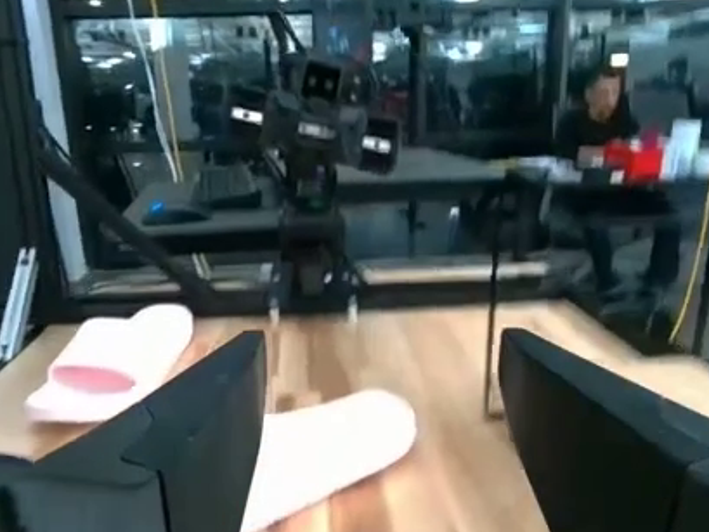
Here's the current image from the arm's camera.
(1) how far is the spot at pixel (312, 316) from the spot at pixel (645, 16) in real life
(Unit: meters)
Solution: Taking depth into account, the spot at pixel (645, 16) and the spot at pixel (312, 316) are 3.689m apart.
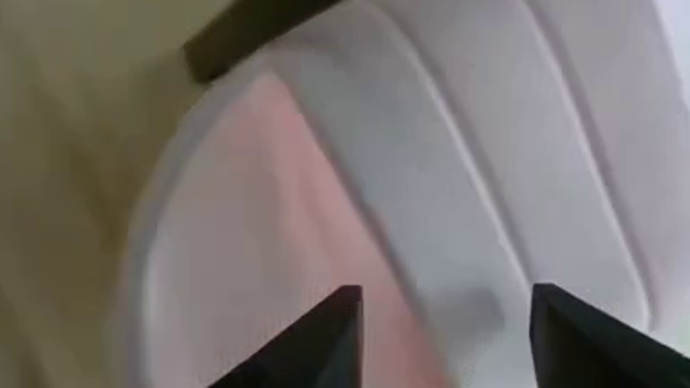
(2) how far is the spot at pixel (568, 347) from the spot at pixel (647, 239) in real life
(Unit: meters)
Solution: Taking depth into account, the spot at pixel (647, 239) and the spot at pixel (568, 347) are 0.042m apart.
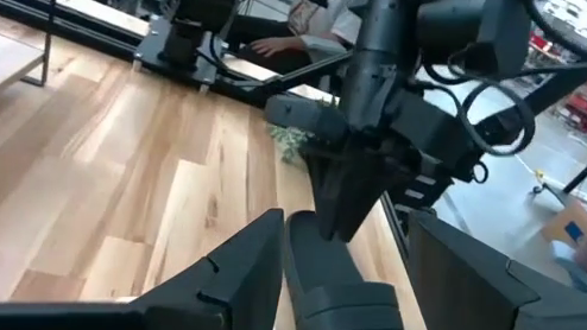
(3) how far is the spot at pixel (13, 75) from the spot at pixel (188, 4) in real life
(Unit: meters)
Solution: Taking depth into account, the spot at pixel (188, 4) and the spot at pixel (13, 75) are 0.255m apart.
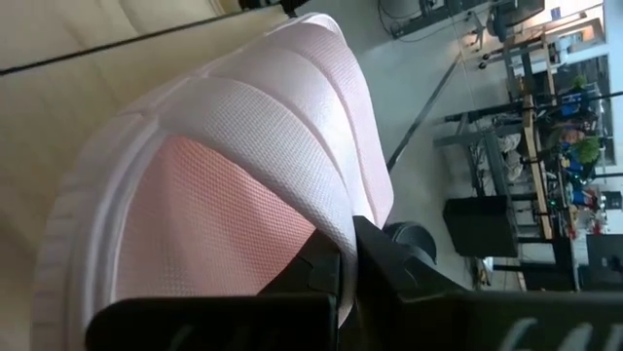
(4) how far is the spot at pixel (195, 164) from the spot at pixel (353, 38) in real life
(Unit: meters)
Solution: Taking depth into account, the spot at pixel (353, 38) and the spot at pixel (195, 164) are 2.455m apart.
